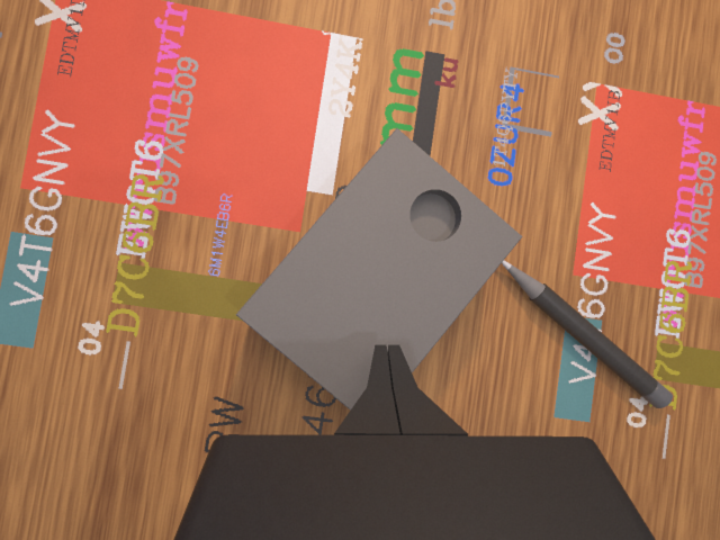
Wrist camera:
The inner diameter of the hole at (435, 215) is 2.3 centimetres.
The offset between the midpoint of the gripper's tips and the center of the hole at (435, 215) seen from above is 6.3 centimetres.
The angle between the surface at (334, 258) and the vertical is 90 degrees.
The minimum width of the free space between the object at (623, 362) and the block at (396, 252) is 0.9 centimetres.
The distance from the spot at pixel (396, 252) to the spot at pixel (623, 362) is 14.5 centimetres.
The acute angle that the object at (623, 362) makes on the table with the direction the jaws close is 40 degrees.
